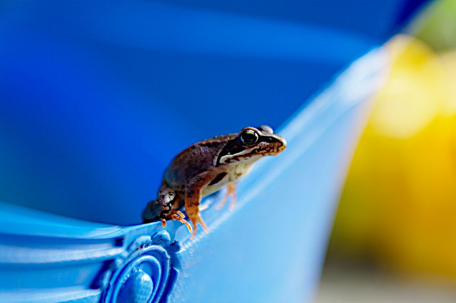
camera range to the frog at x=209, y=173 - 159 millimetres.
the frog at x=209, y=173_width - 19 millimetres.
